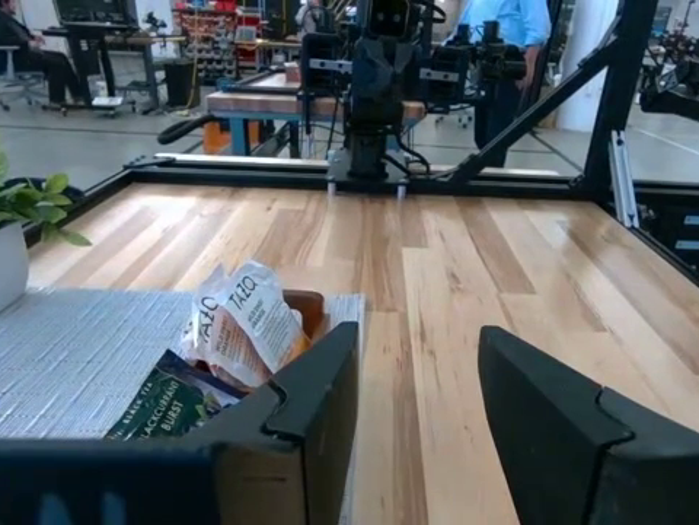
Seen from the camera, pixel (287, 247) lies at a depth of twenty-two inches.
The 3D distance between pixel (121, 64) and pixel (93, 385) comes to one hundred eighty-six inches.
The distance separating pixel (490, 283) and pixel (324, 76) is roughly twelve inches.
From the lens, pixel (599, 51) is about twenty-six inches away.
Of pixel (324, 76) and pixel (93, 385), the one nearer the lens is pixel (93, 385).
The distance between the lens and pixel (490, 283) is nineteen inches.
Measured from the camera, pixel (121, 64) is one hundred sixty-nine inches away.
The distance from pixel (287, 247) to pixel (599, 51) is twenty-one inches.
